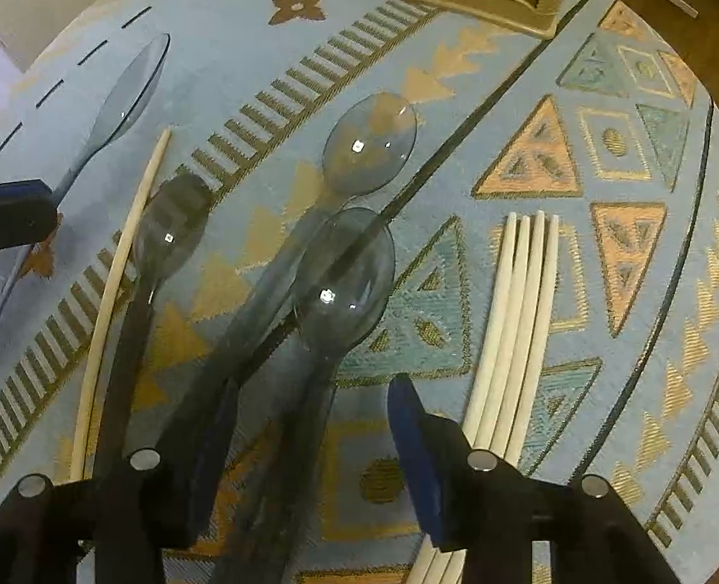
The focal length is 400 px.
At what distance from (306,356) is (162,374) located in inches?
2.34

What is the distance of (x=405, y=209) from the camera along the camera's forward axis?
160mm

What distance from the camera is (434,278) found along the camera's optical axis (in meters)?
0.153

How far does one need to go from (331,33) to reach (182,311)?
169 mm

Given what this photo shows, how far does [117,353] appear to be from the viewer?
0.465ft

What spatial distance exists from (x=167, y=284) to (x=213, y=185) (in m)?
0.048

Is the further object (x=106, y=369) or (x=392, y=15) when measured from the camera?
(x=392, y=15)

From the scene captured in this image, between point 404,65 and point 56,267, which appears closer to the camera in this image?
point 56,267

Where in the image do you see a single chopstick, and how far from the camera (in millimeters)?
(123, 258), 151 millimeters

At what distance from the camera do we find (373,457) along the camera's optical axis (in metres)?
0.136

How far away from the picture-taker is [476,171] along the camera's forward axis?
16.5 centimetres

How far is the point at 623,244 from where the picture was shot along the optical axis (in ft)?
0.523

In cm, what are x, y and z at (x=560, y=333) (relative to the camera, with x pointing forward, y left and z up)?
(14.9, -8.4, -1.7)

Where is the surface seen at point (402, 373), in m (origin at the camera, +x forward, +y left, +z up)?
(0.144, -0.016, -0.030)

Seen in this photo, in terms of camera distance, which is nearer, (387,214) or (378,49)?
(387,214)

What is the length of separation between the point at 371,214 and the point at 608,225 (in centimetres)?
11.7

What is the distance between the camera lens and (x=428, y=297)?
151 mm

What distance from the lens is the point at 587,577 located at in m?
0.048
